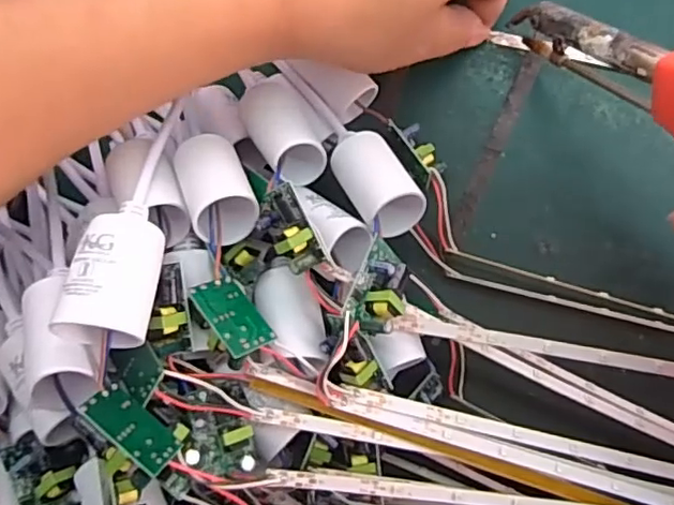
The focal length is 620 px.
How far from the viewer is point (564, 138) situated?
30.7 cm

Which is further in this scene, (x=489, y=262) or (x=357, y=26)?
(x=489, y=262)

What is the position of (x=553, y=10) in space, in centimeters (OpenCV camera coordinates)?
(9.1, -10.3, 25.5)

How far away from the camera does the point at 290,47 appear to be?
0.784 feet

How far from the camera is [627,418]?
0.270 meters

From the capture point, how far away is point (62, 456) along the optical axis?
26.2 centimetres

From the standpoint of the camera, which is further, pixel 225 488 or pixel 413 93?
pixel 413 93

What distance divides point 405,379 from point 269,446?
7.2 cm

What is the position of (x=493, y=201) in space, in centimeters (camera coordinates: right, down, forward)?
(7.9, -2.7, 31.2)

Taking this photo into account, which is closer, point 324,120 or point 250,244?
point 250,244

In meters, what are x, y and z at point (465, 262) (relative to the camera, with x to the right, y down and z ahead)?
(0.063, 0.004, 0.304)

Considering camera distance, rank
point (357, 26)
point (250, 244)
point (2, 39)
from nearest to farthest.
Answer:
point (2, 39)
point (357, 26)
point (250, 244)

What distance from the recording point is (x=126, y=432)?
0.719 ft

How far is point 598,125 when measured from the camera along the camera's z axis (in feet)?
0.991

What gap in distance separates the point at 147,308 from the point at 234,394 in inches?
2.00

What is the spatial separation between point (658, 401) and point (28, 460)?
0.881 feet

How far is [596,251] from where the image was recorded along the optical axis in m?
0.304

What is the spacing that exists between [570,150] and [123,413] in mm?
234

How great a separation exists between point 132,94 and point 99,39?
0.026 metres

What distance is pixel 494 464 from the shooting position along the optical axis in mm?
257

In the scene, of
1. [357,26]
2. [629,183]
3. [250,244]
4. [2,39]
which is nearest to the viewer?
[2,39]

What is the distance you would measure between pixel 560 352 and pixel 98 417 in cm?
18.2

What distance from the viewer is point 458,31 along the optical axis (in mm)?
281
